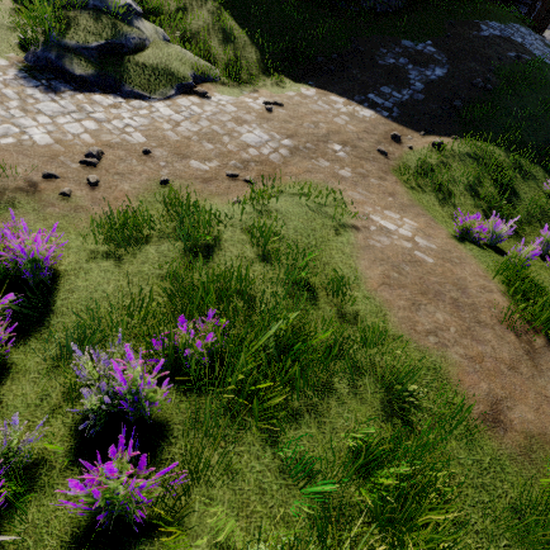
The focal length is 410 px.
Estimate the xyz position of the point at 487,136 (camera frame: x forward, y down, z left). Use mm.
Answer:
(10479, -3822, -5836)

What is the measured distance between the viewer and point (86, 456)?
3.38 m

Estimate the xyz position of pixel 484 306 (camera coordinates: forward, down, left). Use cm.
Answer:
(568, 43, -303)

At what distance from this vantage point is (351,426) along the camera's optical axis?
3.95m

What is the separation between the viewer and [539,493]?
145 inches

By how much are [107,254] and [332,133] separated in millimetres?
6546

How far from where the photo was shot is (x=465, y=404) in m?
4.34

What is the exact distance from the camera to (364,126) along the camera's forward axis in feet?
34.3

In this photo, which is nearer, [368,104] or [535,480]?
[535,480]

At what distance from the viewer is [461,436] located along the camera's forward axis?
410 cm

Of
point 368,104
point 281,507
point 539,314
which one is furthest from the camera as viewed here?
point 368,104

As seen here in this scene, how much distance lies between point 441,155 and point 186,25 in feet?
28.5

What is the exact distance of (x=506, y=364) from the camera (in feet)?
16.3

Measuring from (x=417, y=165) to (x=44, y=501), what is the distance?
30.6 feet

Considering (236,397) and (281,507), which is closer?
(281,507)

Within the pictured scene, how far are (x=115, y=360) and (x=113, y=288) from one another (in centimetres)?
161

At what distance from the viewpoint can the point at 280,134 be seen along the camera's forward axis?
9.34 metres

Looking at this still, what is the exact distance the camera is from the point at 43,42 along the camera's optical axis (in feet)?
29.5

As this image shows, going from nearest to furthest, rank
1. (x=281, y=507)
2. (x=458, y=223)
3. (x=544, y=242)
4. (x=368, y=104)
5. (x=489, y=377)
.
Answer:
(x=281, y=507)
(x=489, y=377)
(x=458, y=223)
(x=544, y=242)
(x=368, y=104)

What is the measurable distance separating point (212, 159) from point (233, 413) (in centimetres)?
581

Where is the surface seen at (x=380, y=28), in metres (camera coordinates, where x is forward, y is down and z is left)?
(13.77, -8.91, -3.83)

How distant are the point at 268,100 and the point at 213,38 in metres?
3.72

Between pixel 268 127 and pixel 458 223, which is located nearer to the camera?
pixel 458 223
